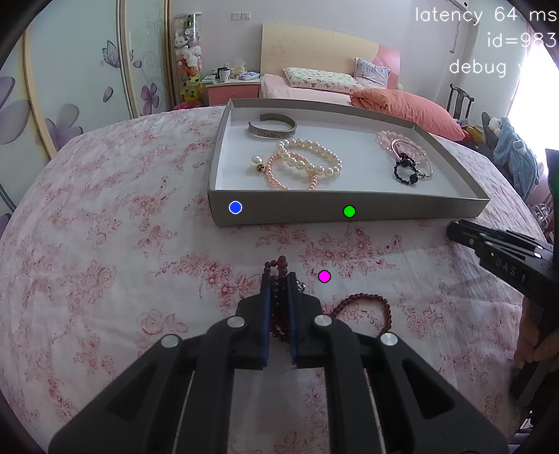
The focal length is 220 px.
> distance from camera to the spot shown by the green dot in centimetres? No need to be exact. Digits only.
16
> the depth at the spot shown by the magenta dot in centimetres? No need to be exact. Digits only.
14
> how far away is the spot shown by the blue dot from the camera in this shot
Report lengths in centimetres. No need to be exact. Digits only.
14
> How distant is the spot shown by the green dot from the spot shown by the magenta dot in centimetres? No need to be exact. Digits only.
5
